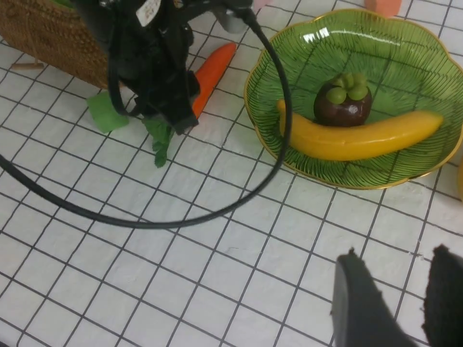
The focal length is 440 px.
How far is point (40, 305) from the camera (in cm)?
46.7
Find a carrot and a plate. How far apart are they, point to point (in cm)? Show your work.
Carrot: pixel (210, 73), depth ≈ 55.2 cm
Plate: pixel (353, 41), depth ≈ 56.4 cm
Gap in the image plane ≈ 18.9 cm
Depth gap = 56.4 - 55.2 = 1.2 cm
Distance = √(gap in the image plane² + depth gap²) = √(18.9² + 1.2²) = 18.9 cm
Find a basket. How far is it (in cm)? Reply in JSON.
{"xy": [40, 27], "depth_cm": 52.5}
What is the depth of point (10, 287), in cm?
48.0
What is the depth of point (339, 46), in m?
0.569
